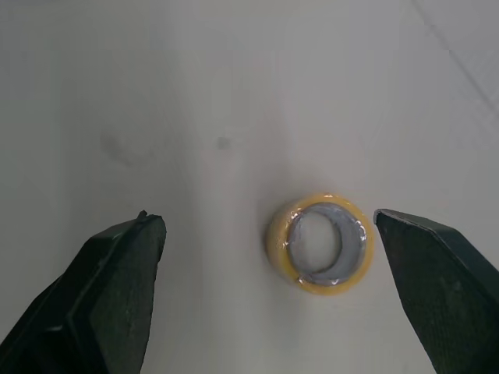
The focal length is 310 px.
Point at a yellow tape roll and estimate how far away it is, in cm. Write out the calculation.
Location: (277, 234)
Edge pixels: (278, 213), (366, 272)
Apparent size = √((366 − 278)² + (272 − 213)²) = 106 px
Physical size ≈ 4.3 cm
Depth = focal length × physical size ÷ apparent size = 310 × 4.3 ÷ 106 = 12.6 cm
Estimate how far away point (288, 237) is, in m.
0.129
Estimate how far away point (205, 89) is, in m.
0.140
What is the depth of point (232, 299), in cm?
12.4
